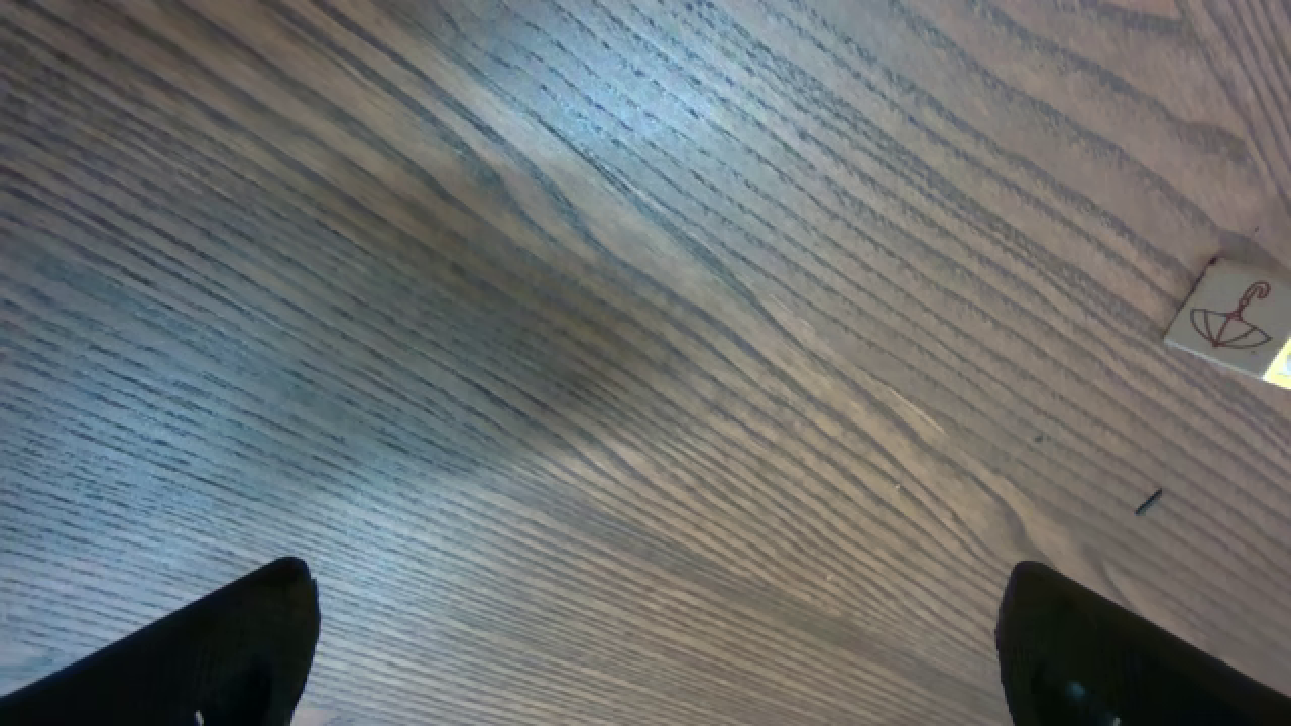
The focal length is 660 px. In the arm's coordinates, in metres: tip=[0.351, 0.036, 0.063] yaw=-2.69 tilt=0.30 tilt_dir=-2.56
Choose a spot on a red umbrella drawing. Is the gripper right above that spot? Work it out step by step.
Red umbrella drawing: pixel (1227, 319)
Going straight down, the gripper lands at: (556, 383)
Error right in the picture ≈ 0.205 m
Error up in the picture ≈ 0.004 m
Picture right, in the arm's axes = (cos(yaw), sin(yaw)) = (cos(-2.69), sin(-2.69)) = (-0.900, -0.436)
Picture up, in the arm's axes = (-sin(yaw), cos(yaw)) = (0.436, -0.900)
Move = error right · picture right + error up · picture up = 0.205 · (-0.900, -0.436) + 0.004 · (0.436, -0.900) = (-0.183, -0.093) m
New position = tip + move = (0.351, 0.036) + (-0.183, -0.093) = (0.168, -0.057) m
Distance to move = √((-0.183)² + (-0.093)²) = 0.205 m
Lined up (within 0.02 m)? 0.205 ≥ 0.02, so no
